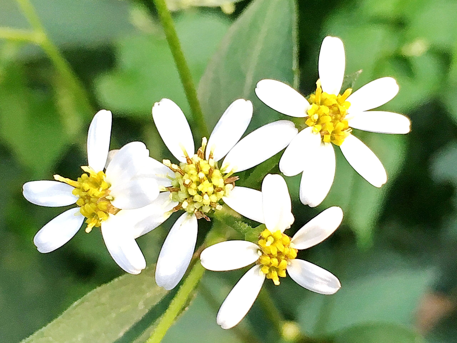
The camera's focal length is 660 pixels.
the flower cluster seen at [215, 187] len ... 0.046 metres
the white flower seen at [203, 178] measured width ... 0.023 metres
